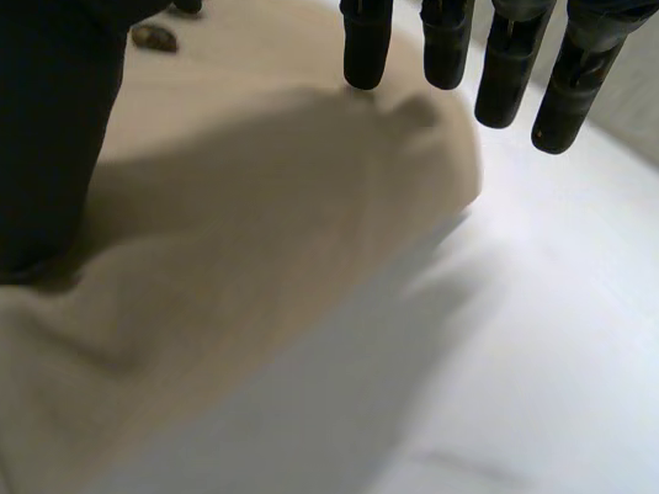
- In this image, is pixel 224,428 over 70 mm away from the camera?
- yes
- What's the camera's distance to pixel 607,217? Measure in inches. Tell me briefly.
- The camera is separated from pixel 607,217 by 13.7 in.
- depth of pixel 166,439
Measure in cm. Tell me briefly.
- From where the picture was taken, pixel 166,439 is about 12.5 cm away.
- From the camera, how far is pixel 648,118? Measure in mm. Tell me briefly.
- The camera is separated from pixel 648,118 by 514 mm.
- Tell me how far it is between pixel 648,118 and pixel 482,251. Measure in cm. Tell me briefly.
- A straight line from pixel 648,118 to pixel 482,251 would be 40.5 cm long.
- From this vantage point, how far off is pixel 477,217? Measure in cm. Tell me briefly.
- The distance from the camera to pixel 477,217 is 27.1 cm.
